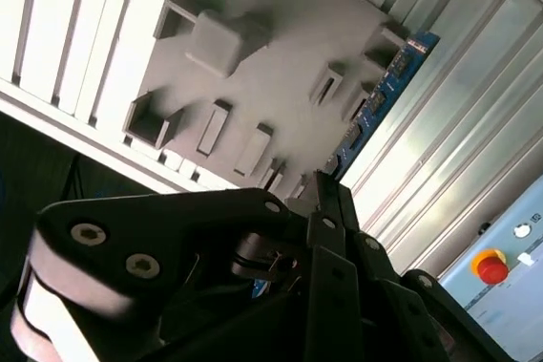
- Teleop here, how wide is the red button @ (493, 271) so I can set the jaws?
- around 2.9 centimeters
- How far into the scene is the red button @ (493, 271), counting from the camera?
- around 39.0 centimeters
